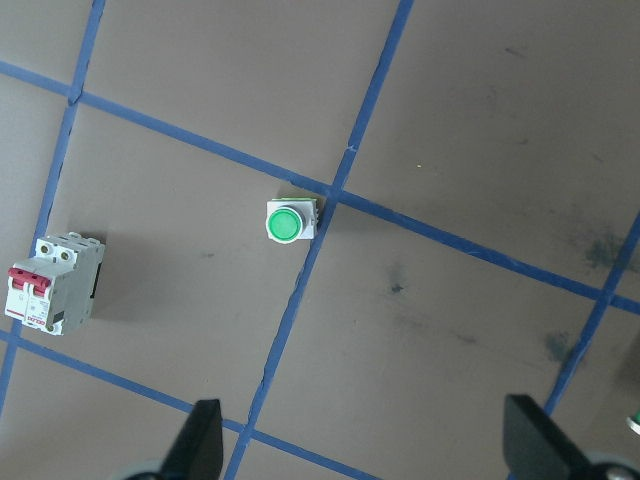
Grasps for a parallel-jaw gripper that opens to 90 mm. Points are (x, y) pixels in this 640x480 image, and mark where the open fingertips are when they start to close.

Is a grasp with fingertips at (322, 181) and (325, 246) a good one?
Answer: No

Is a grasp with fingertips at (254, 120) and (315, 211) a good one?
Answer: No

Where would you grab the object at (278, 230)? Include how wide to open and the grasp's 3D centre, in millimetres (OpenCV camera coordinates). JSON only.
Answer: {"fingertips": [[291, 187], [291, 250]], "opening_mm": 50, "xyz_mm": [-27, -14, 365]}

